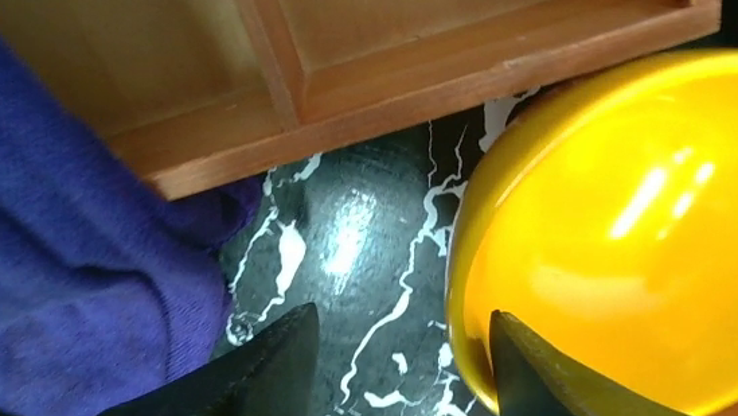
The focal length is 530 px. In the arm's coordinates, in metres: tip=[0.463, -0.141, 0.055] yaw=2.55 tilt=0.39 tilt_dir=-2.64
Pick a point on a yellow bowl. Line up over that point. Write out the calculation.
Yellow bowl: at (651, 220)
Where the gripper would land: (387, 256)
Gap right in the image: about 0.076 m
Gap up in the image: about 0.023 m
Image right, in the arm's axes = (cos(yaw), sin(yaw)) = (cos(2.55), sin(2.55)) = (-0.830, 0.558)
Image up, in the arm's axes = (-sin(yaw), cos(yaw)) = (-0.558, -0.830)
Move = gap right * image right + gap up * image up = 0.076 * (-0.830, 0.558) + 0.023 * (-0.558, -0.830) = (-0.076, 0.023) m
Target = tip + move = (0.463, -0.141) + (-0.076, 0.023) = (0.387, -0.118) m
Length of the move = sqrt((-0.076)^2 + 0.023^2) = 0.079 m
Lined up before the move (within 0.02 m)? 0.079 >= 0.02, so no
